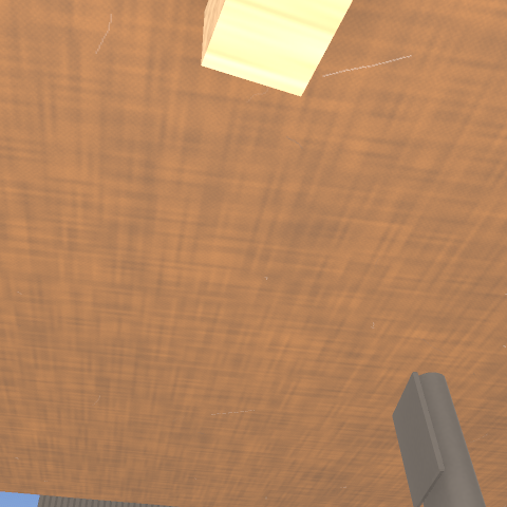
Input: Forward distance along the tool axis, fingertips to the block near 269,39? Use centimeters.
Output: 10.2 centimeters ahead.
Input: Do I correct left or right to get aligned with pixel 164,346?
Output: Left, I think.
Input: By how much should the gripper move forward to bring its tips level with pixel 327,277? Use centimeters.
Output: About 14.2 centimeters, forward only.
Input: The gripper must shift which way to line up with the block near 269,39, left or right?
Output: The answer is right.
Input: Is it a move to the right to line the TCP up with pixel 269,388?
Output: yes
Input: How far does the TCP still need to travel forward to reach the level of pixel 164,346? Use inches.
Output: Close to 5.9 inches.
